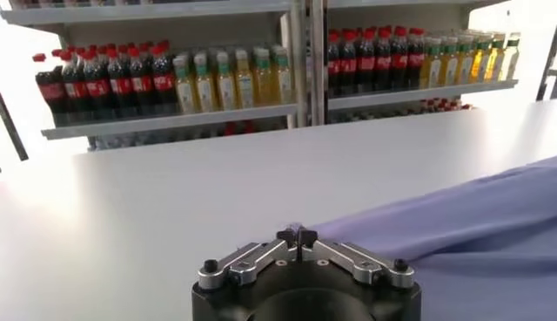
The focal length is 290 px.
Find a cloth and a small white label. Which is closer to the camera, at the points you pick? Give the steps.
Cloth: at (473, 233), depth ≈ 26.0 cm
Small white label: at (224, 83), depth ≈ 102.7 cm
Comparison: 26.0 < 102.7
Answer: cloth
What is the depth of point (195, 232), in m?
0.293
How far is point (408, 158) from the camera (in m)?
0.420
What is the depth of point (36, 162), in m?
0.486
